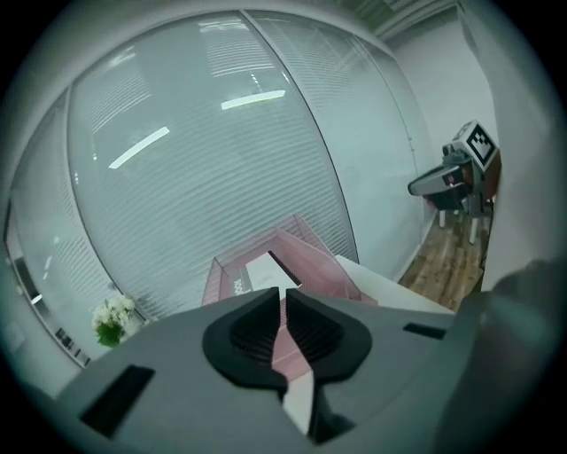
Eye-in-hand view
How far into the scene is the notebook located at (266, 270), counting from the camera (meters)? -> 0.308
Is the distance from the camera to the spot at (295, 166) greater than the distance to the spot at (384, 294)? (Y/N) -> Y
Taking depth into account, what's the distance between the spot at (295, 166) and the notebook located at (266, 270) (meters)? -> 0.415
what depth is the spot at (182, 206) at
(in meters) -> 0.387
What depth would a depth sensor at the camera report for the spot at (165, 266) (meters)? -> 0.383
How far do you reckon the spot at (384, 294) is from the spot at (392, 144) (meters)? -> 1.058
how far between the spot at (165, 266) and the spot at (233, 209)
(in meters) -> 0.334
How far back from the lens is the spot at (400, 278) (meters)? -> 1.115
